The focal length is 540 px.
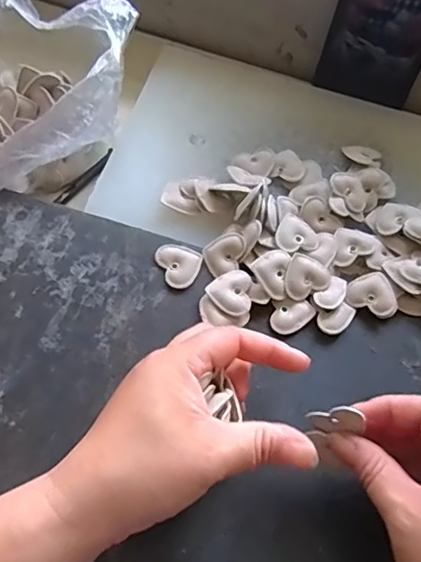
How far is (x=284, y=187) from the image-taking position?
42.0cm

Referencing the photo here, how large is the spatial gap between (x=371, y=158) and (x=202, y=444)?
0.946 ft

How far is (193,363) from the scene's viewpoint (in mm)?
267

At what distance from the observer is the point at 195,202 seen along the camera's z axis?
401mm

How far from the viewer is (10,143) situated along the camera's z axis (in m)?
0.340

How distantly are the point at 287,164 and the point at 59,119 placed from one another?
17.5 cm

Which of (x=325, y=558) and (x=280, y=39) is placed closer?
(x=325, y=558)

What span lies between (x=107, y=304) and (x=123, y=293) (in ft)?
0.044

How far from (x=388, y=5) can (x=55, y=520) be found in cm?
43.5

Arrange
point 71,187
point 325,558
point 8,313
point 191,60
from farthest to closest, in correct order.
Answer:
point 191,60, point 71,187, point 8,313, point 325,558

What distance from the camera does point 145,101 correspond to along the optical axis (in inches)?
17.75

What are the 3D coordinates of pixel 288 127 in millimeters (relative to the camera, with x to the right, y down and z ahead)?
(65, -127, 448)

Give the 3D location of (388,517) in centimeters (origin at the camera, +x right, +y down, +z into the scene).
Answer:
(8.8, 11.7, 26.1)

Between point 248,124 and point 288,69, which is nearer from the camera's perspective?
point 248,124

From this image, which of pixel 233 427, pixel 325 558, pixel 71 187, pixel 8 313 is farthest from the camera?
pixel 71 187

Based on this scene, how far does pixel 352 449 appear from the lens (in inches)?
11.31

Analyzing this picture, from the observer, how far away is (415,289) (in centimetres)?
36.9

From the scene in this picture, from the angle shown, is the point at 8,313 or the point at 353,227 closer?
the point at 8,313

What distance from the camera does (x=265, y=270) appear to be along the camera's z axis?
0.360 metres

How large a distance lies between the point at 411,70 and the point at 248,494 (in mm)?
370

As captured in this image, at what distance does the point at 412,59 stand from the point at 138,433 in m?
0.388

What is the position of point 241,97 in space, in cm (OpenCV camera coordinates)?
(2.6, -15.5, 45.8)

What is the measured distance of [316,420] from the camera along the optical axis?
0.306m
